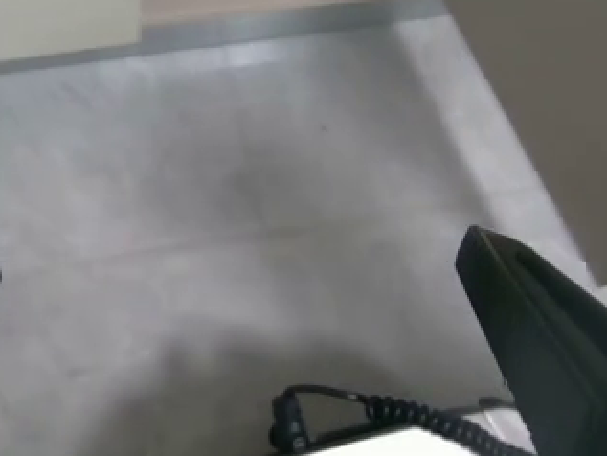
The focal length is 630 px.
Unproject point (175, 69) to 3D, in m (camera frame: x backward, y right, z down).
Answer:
(-0.825, -0.172, -0.210)

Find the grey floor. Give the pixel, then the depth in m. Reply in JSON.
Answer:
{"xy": [209, 175], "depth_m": 0.804}

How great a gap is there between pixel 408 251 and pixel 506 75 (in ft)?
0.78

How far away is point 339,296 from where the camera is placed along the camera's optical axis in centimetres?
81.2

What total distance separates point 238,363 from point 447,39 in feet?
1.82

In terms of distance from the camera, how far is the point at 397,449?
51.6 centimetres

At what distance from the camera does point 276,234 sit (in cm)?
81.0

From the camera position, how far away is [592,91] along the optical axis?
0.70 m

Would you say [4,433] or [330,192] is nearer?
[4,433]

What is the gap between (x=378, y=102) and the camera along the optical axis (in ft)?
2.96

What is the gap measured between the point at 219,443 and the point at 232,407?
0.151 ft

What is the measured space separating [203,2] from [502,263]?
2.099 ft

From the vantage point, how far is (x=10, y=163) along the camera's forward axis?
732mm

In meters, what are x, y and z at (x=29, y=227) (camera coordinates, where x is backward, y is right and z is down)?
(-0.721, -0.336, -0.003)

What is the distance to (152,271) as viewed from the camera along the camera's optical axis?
75.2 centimetres

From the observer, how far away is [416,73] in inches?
36.61

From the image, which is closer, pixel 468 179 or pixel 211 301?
pixel 211 301

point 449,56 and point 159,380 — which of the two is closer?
point 159,380
